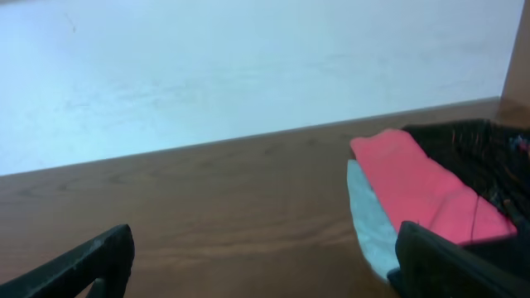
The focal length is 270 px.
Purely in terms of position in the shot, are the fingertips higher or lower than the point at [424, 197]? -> Lower.
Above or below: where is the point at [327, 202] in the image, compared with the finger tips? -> Above.
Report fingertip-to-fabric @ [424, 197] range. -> Roughly 13.0 inches.
